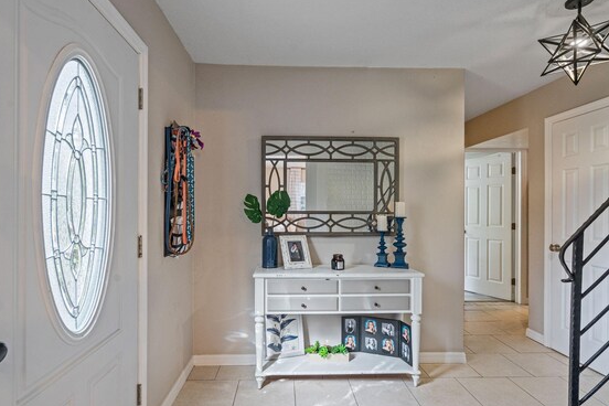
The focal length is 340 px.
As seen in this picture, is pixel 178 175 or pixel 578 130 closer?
pixel 178 175

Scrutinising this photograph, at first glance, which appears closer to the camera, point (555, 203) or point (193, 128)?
point (193, 128)

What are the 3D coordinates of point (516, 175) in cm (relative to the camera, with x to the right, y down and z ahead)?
(299, -38, 491)

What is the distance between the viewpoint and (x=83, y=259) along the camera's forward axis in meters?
1.23

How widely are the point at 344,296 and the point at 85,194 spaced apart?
180cm

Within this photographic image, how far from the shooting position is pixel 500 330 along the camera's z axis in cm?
372

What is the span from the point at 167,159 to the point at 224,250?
3.26 ft

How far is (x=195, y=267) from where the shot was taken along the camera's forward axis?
9.11ft

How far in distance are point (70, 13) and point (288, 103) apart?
187 centimetres

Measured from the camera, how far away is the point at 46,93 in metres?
1.03

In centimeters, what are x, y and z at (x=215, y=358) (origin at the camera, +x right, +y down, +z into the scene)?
(-74, 130, 277)

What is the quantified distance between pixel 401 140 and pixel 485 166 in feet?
10.2

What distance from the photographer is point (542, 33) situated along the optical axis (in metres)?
2.46

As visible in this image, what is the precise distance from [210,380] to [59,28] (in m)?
2.40

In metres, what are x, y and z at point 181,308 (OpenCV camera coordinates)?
(-0.92, 0.78, 2.46)

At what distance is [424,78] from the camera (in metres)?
2.98

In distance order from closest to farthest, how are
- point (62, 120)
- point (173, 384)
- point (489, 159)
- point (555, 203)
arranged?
point (62, 120) → point (173, 384) → point (555, 203) → point (489, 159)

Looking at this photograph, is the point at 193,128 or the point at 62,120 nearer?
the point at 62,120

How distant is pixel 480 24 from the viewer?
91.4 inches

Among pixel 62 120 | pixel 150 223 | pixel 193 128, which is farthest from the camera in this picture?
pixel 193 128

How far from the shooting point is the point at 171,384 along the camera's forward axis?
7.24 feet

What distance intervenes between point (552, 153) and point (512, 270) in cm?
220

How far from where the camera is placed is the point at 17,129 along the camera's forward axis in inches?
35.8
